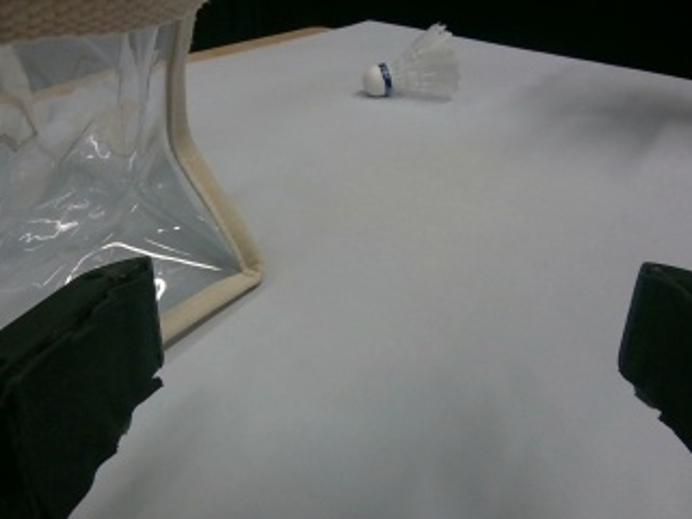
The depth of pixel (626, 74) minus the depth of pixel (604, 461) comes out to 38.7 cm.
In this image, the depth of pixel (238, 403) is roughly 15.9 cm.
Pixel (195, 336) lies at roughly 18.2 cm from the camera.
Pixel (442, 55) lies at roughly 42.7 cm from the camera.
